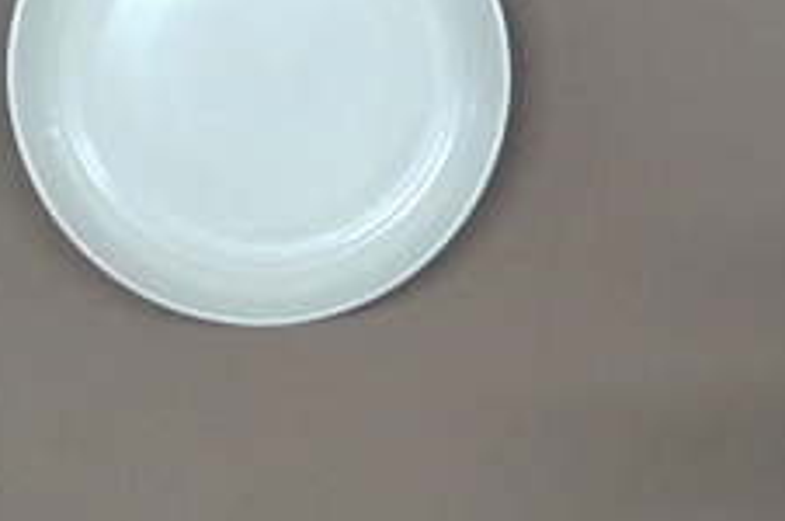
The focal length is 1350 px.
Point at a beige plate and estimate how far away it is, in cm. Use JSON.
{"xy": [255, 71], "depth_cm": 55.2}
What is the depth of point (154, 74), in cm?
55.3
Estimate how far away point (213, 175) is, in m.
0.558
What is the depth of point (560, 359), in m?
0.571
